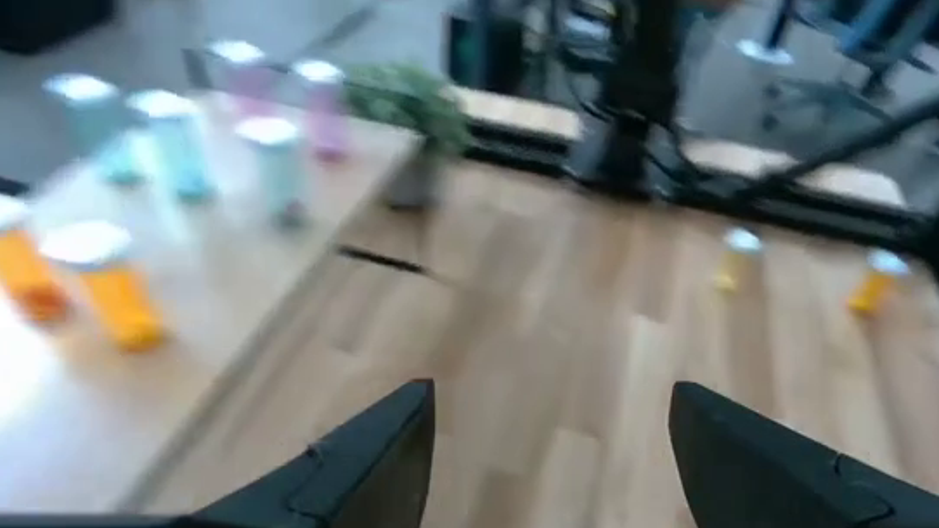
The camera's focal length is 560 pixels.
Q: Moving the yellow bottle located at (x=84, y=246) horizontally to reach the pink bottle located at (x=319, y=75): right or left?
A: right
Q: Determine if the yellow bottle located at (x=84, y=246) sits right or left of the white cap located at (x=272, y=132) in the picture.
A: left
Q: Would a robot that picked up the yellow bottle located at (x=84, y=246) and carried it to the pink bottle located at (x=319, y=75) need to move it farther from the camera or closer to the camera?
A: farther
